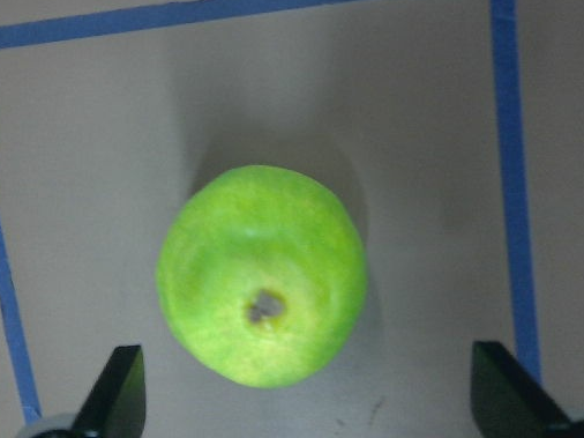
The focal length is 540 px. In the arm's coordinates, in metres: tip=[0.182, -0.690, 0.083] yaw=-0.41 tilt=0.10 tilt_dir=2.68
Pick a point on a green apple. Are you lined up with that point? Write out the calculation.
Green apple: at (263, 275)
Where the gripper would land: (305, 338)
Gap right in the image ~ -0.013 m
Gap up in the image ~ 0.022 m
Image right, in the arm's axes = (cos(yaw), sin(yaw)) = (cos(-0.41), sin(-0.41)) = (0.917, -0.399)
Image up, in the arm's axes = (-sin(yaw), cos(yaw)) = (0.399, 0.917)
Move = gap right * image right + gap up * image up = -0.013 * (0.917, -0.399) + 0.022 * (0.399, 0.917) = (-0.003, 0.025) m
Goal = tip + move = (0.182, -0.690) + (-0.003, 0.025) = (0.179, -0.665) m
Length of the move = sqrt((-0.003)**2 + 0.025**2) = 0.025 m
Lined up (within 0.02 m)? 0.025 >= 0.02, so no
